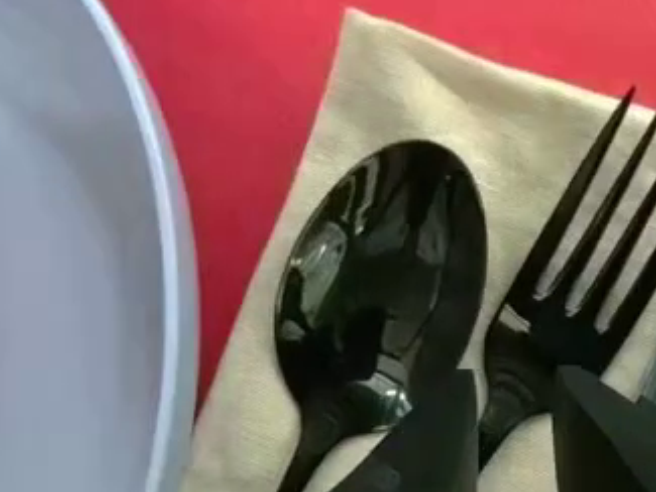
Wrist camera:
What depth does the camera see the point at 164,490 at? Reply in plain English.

Close to 130mm.

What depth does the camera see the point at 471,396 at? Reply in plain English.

Close to 88mm.

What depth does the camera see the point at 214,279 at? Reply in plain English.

Close to 168mm.

